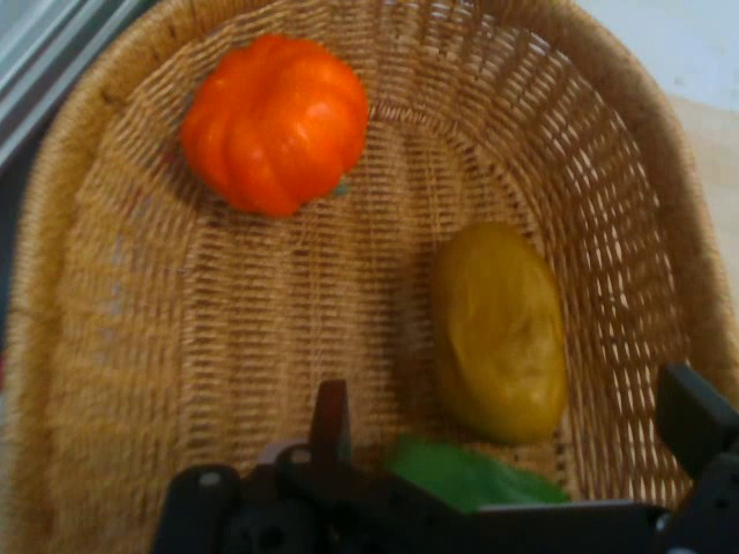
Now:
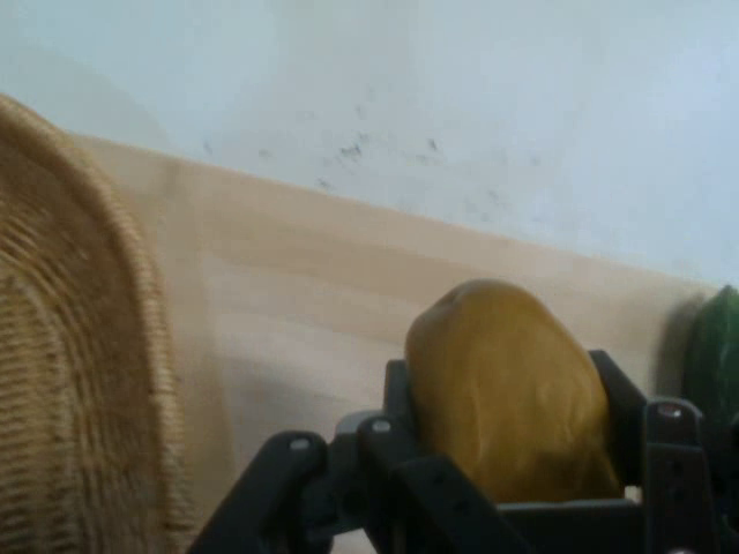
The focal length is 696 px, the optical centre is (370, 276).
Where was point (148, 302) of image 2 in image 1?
[691, 174]
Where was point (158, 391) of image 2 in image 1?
[709, 250]
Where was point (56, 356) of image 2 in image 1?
[533, 234]
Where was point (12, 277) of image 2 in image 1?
[493, 164]
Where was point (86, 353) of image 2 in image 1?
[561, 234]
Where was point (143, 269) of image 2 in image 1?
[685, 146]
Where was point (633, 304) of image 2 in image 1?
out of view
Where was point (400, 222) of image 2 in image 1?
out of view
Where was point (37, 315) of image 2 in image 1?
[516, 199]
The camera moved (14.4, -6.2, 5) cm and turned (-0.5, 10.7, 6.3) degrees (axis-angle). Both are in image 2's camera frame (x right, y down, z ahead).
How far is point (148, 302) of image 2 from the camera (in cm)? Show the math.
In image 1: (691, 174)
Lens distortion: small
With the camera's turn undone = (691, 174) rotated by (0.5, -10.7, -6.3) degrees = (533, 149)
Disparity in x = 533 - 148 = 385 px
Pixels from centre = 533 - 370 = 163 px
Depth = (focal length × move right - pixels from centre × move ahead) / disparity = (696 × 14.4 - 163 × 5) / 385 = (10022.4 - 815) / 385 = 9207.4 / 385 = 23.9 cm
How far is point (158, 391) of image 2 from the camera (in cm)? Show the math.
In image 1: (709, 250)
Lens distortion: small
With the camera's turn undone = (709, 250) rotated by (0.5, -10.7, -6.3) degrees = (556, 218)
Disparity in x = 556 - 158 = 398 px
Pixels from centre = 556 - 370 = 186 px
Depth = (focal length × move right - pixels from centre × move ahead) / disparity = (696 × 14.4 - 186 × 5) / 398 = (10022.4 - 930) / 398 = 9092.4 / 398 = 22.8 cm
